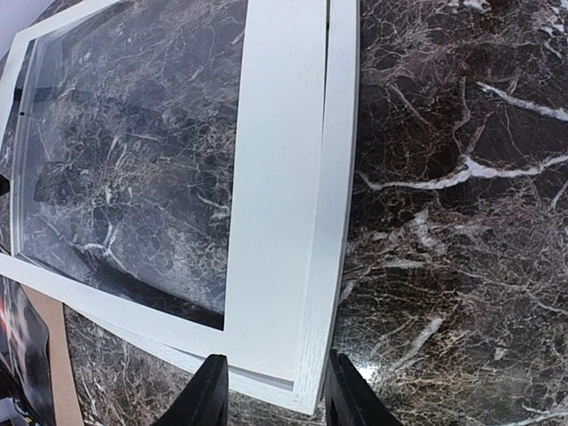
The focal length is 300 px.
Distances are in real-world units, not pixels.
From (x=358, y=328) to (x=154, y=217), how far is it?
157 mm

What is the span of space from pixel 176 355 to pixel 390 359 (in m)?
0.143

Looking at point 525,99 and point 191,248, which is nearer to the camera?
point 525,99

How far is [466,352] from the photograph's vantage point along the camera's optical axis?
0.436 feet

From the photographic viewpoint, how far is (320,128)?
155 mm

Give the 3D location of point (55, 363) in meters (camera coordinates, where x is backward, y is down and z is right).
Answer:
(-0.303, 0.203, -0.299)

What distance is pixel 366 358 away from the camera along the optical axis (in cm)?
15.5

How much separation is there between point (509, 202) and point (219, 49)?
0.202 metres

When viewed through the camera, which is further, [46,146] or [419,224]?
[46,146]

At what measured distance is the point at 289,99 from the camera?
6.41 inches

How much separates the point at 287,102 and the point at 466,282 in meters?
0.138

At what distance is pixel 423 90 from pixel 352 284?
111mm

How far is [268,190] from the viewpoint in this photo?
0.555ft

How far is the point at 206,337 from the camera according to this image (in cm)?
18.4

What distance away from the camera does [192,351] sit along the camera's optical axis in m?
0.187

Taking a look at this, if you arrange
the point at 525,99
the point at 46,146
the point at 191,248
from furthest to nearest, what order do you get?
the point at 46,146, the point at 191,248, the point at 525,99

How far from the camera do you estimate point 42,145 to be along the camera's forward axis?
290 millimetres

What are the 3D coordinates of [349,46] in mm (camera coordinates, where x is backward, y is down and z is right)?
(-145, -90, 40)

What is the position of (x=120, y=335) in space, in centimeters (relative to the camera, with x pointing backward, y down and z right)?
(-21.9, 10.2, -13.1)

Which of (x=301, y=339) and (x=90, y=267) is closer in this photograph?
(x=301, y=339)

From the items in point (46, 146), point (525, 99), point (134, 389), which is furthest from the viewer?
point (46, 146)

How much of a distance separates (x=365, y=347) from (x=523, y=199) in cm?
11.8

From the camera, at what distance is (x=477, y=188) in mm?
131
